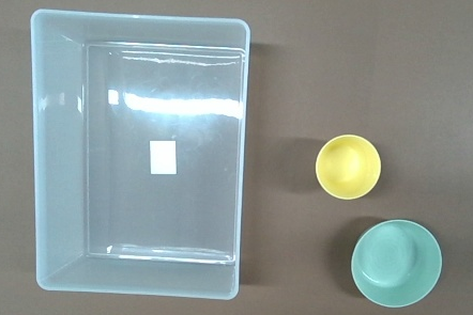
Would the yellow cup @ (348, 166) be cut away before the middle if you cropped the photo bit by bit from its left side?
no
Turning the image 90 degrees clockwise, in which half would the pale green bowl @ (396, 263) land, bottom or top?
bottom
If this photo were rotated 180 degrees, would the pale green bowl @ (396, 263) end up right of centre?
no
